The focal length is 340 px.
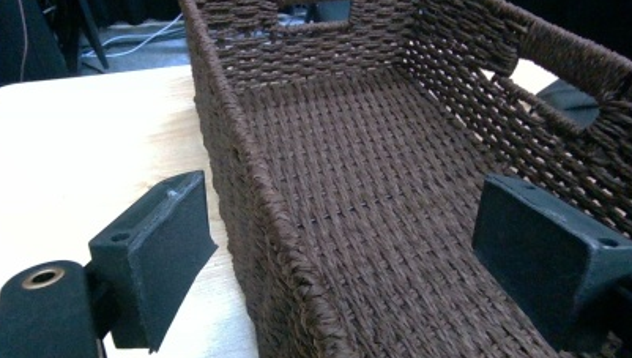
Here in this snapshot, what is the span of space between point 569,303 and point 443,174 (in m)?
0.243

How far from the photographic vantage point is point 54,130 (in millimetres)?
307

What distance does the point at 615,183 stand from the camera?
0.783ft

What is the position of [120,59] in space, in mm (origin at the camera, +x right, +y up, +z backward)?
(-943, 578, -1627)

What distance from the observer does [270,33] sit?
33.9 cm

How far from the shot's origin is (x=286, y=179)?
28.0 cm

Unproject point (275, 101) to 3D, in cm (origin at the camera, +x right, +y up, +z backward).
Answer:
(-4.3, 8.1, -35.9)

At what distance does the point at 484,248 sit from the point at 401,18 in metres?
0.355

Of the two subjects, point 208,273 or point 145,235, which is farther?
point 208,273

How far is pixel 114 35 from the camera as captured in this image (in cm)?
176.4

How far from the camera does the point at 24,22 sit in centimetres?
102.7

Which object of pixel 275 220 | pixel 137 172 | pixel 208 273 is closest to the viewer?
pixel 275 220

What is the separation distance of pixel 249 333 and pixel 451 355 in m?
0.115

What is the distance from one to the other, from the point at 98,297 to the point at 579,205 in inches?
12.24

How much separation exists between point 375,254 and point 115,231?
7.61 inches

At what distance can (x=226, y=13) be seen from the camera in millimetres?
308

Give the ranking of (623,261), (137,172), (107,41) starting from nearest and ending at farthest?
(623,261), (137,172), (107,41)

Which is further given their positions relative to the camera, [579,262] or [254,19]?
[254,19]

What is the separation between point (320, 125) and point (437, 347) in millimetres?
215

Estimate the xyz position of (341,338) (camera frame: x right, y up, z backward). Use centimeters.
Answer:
(0.6, -3.8, -8.1)

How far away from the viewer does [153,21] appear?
187.4 cm

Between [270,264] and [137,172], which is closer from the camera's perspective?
[270,264]

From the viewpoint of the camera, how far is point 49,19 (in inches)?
51.52
